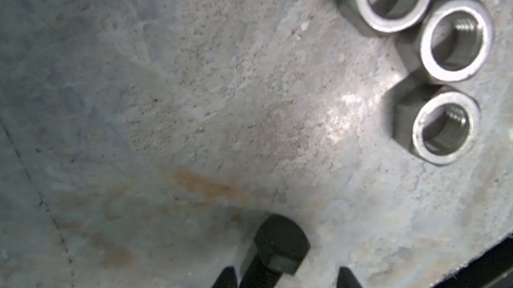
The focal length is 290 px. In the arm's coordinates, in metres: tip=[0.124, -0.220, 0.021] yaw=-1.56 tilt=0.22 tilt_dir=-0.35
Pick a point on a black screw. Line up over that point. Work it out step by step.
Black screw: pixel (282, 243)
Where the gripper would land: (284, 280)
Offset right in the picture: about 0.000 m
Offset up in the picture: about 0.010 m
Picture right, in the arm's axes = (cos(yaw), sin(yaw)) = (cos(-1.56), sin(-1.56)) = (0.011, -1.000)
Picture up, in the arm's axes = (-sin(yaw), cos(yaw)) = (1.000, 0.011)
Move = offset right * picture right + offset up * picture up = 0.000 * (0.011, -1.000) + 0.010 * (1.000, 0.011) = (0.010, 0.000) m
Goal = tip + move = (0.124, -0.220) + (0.010, 0.000) = (0.134, -0.220) m
Distance to move = sqrt(0.010^2 + 0.000^2) = 0.010 m
Lined up before moving (within 0.02 m)? 0.010 < 0.02, so yes
